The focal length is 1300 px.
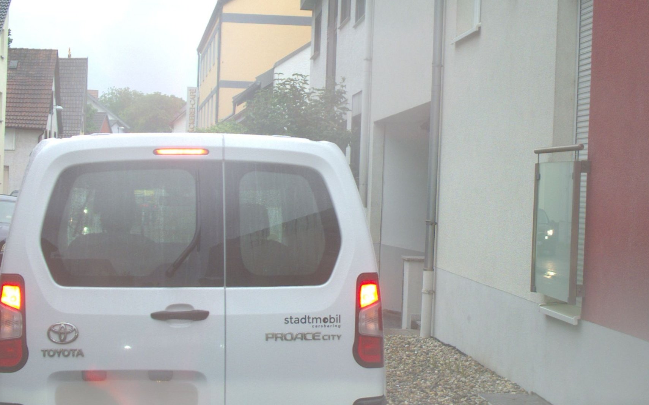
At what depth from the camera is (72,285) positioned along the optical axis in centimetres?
545

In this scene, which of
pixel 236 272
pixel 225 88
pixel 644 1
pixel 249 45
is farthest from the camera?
pixel 225 88

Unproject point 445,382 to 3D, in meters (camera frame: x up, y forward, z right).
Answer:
(-1.48, 10.74, 1.00)

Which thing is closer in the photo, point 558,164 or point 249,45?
point 558,164

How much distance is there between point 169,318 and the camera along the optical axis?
5.45m

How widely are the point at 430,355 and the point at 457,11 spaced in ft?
12.4

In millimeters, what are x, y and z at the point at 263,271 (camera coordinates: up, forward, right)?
(-290, 5538, -263)

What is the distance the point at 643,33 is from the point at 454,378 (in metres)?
4.17

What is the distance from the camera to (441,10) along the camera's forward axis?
14897mm

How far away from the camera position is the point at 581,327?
8591 millimetres

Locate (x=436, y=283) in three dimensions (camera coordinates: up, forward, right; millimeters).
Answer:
(-863, 13861, 1187)

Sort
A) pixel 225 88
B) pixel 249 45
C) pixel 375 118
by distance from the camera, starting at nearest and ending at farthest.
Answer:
pixel 375 118, pixel 249 45, pixel 225 88

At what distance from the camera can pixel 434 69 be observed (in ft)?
49.7

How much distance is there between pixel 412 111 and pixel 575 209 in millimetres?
7629

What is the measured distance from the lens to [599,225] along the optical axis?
8.55m

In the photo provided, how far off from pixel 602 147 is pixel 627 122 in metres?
0.46

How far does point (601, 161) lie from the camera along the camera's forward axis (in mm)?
8484

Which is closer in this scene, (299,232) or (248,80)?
(299,232)

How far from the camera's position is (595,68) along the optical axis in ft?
30.4

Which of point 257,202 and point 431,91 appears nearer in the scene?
point 257,202

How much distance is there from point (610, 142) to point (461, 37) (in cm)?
548

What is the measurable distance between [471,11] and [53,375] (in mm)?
8692

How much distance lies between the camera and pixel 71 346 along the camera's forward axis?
17.7ft
